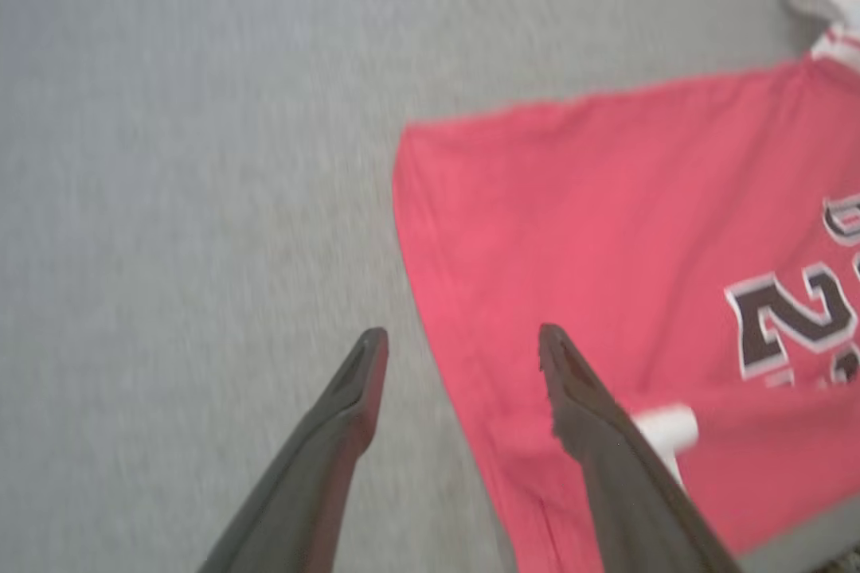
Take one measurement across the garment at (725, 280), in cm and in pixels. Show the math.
Physical size: about 22.8 cm
Edges: (669, 84), (795, 523)
Apparent size = sqrt((795 - 669)^2 + (523 - 84)^2) = 457 px
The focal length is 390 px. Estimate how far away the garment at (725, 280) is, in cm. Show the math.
Depth = focal length * physical size / apparent size = 390 * 22.8 / 457 = 19.5 cm
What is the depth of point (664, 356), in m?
0.172
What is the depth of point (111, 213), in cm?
15.2
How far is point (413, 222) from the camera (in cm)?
16.8
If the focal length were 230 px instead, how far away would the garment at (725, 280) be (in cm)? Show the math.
Depth = focal length * physical size / apparent size = 230 * 22.8 / 457 = 11.5 cm
